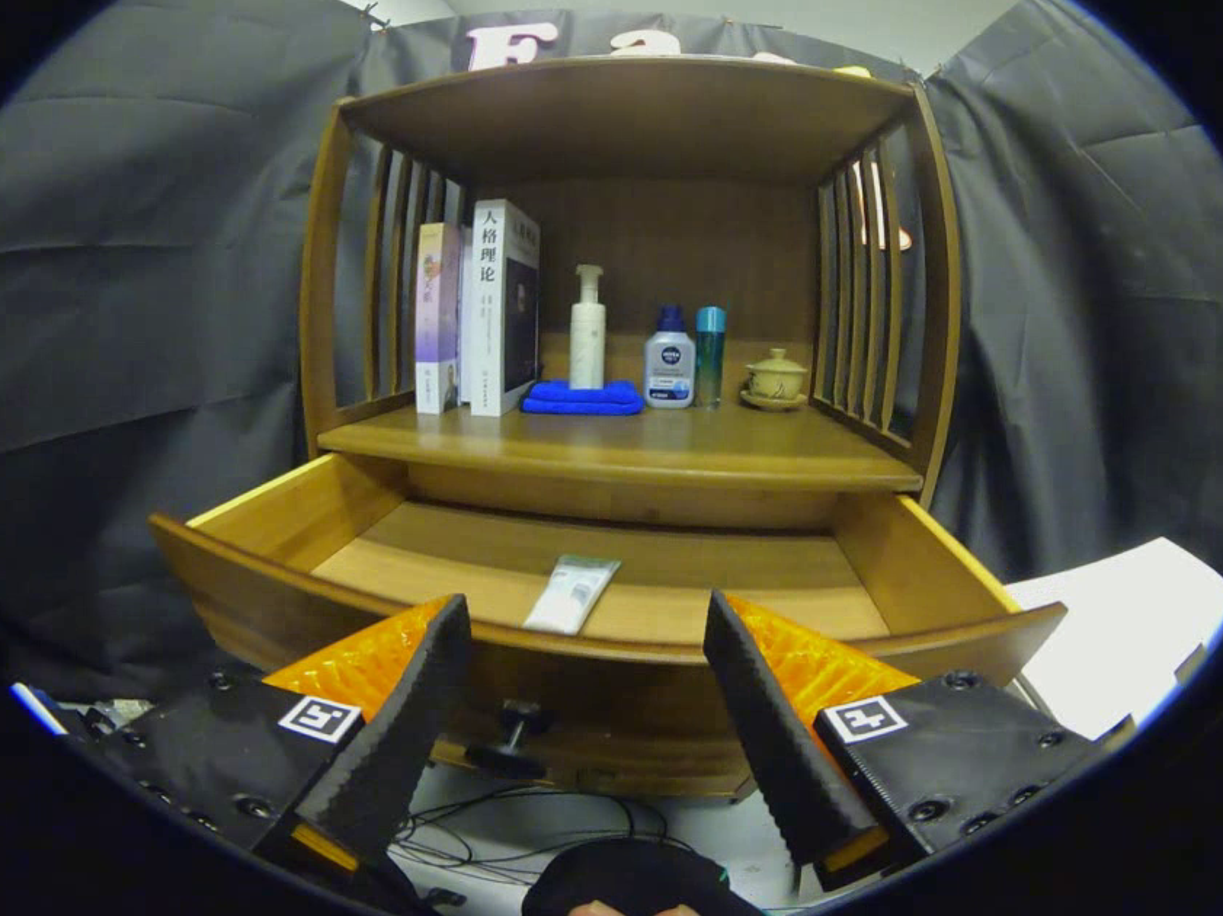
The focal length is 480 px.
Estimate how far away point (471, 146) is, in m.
0.475
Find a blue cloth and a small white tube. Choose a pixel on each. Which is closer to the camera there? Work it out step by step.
Blue cloth: pixel (610, 400), depth ≈ 52.3 cm
Small white tube: pixel (578, 579), depth ≈ 36.4 cm
Depths: 36.4 < 52.3
Closer: small white tube
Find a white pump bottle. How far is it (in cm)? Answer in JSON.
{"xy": [591, 313], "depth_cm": 56.2}
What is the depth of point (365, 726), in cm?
6.2
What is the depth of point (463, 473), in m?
0.485
